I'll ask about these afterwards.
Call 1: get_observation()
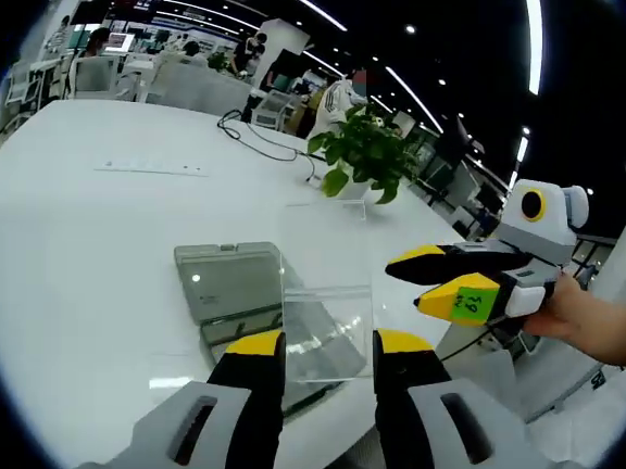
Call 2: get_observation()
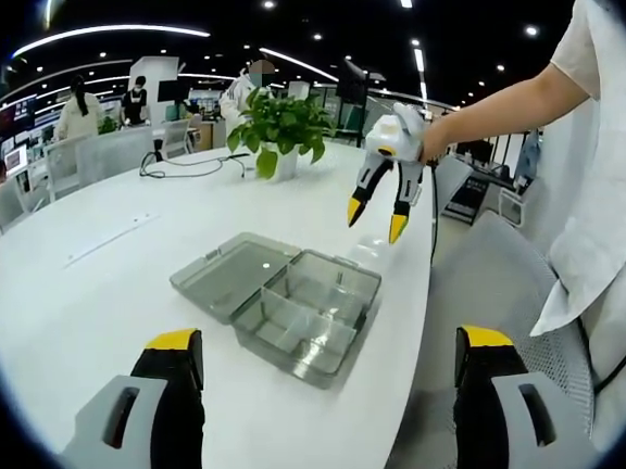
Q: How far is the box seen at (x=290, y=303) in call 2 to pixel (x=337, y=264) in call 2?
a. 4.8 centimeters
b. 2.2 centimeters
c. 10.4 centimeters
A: c
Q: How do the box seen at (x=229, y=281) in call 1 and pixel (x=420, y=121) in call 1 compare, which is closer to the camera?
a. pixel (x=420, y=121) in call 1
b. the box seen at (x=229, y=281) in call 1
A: b
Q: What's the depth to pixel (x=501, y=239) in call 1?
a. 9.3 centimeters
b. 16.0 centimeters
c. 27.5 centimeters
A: b
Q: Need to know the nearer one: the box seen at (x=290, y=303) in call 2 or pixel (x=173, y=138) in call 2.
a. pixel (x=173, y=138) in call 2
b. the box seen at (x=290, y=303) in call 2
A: b
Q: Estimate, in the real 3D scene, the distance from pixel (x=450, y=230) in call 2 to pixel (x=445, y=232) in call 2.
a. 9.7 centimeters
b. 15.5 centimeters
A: b
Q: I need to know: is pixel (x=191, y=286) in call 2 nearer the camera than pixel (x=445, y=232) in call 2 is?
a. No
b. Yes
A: b
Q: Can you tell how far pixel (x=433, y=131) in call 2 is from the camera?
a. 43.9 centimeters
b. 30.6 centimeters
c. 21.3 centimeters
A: b
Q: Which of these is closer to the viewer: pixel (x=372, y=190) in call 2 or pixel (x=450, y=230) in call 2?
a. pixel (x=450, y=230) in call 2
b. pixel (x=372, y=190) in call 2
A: b
